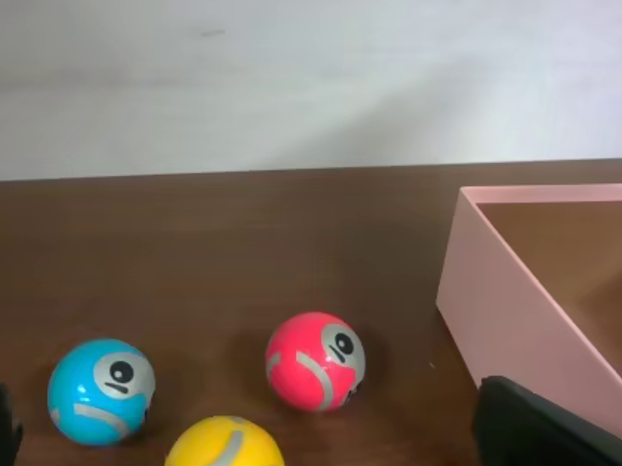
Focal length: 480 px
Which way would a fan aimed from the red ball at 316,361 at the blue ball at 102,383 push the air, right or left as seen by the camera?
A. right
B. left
B.
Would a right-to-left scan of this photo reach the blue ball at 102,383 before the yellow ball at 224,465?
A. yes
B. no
B.
